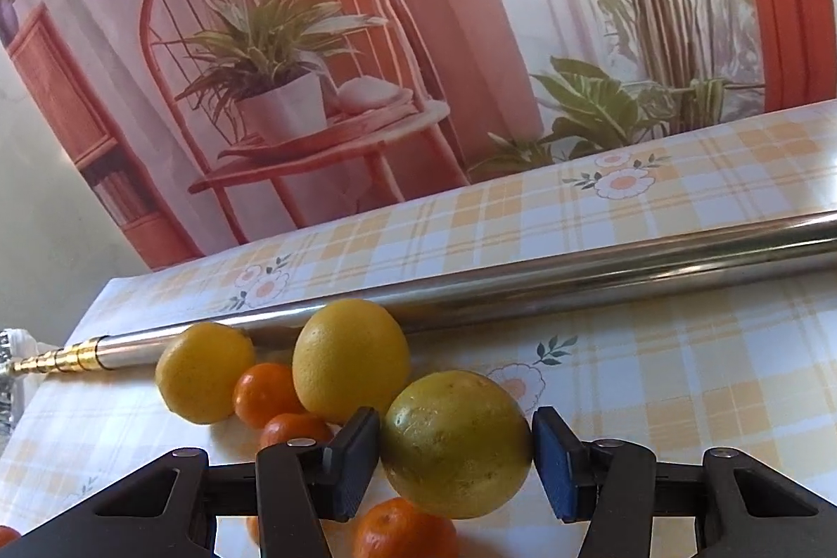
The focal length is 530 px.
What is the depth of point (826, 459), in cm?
15.1
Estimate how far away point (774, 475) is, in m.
0.076
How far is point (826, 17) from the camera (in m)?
0.416
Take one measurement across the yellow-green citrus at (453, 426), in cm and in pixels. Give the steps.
True size ≈ 4.0 cm
Edge pixels: (448, 370), (463, 519)
Size in the image = √((463 − 448)² + (519 − 370)²) = 150 px
